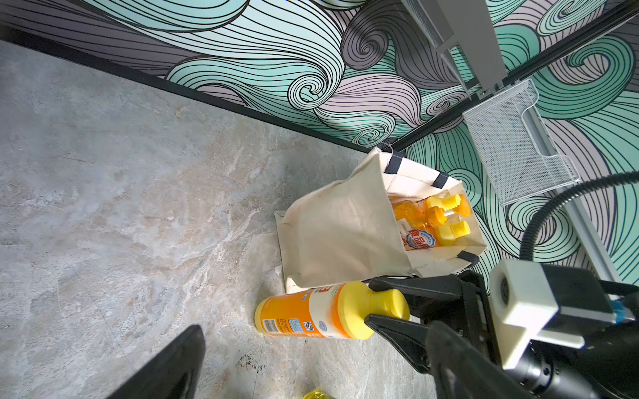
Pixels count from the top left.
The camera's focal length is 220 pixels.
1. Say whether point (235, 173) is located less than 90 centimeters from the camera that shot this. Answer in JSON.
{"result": true}
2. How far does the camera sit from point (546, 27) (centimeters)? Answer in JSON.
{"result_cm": 51.6}
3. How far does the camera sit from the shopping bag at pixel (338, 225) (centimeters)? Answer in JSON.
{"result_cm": 31.9}
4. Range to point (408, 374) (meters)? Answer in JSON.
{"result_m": 0.555}
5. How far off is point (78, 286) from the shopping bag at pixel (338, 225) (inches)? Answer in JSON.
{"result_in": 12.1}
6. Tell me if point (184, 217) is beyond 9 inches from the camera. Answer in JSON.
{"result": true}
